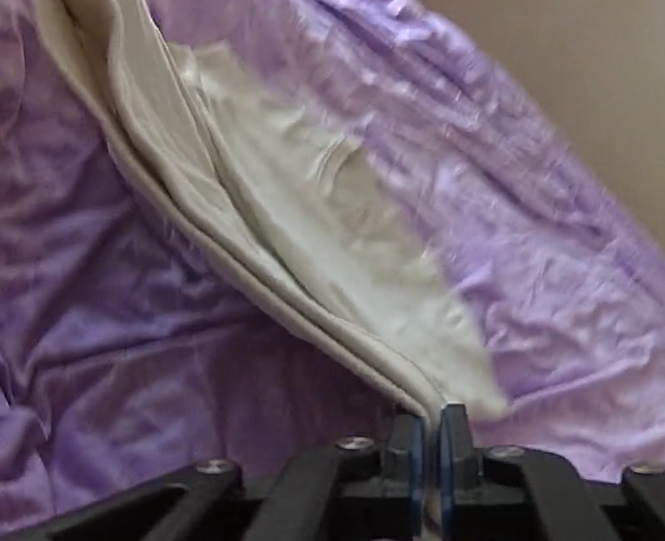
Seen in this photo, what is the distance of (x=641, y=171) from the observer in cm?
197.8

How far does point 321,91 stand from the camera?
2.797ft

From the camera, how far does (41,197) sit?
454 millimetres

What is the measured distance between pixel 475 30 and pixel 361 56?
1370 millimetres

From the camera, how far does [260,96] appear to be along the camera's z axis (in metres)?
0.77

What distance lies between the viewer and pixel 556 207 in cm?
116.6

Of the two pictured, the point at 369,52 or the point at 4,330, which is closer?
the point at 4,330

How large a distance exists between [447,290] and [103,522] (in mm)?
689

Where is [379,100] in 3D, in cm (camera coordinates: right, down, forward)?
(6.4, -24.6, 92.2)

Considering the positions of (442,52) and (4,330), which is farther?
(442,52)

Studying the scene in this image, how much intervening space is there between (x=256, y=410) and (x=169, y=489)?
0.39m

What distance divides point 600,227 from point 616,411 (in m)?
0.56

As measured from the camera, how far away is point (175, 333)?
470 millimetres

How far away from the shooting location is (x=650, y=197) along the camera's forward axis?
197.4cm

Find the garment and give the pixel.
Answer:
(120, 26)

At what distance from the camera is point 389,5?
1182mm

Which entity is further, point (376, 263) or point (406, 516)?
point (376, 263)

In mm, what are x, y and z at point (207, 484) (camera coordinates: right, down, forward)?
(-18, 30, 88)
